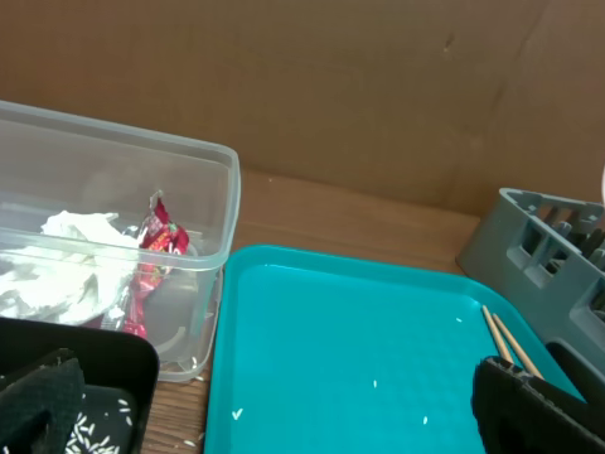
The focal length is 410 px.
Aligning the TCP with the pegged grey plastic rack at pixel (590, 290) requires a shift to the right.
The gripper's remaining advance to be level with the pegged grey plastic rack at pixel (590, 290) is twenty-two centimetres.
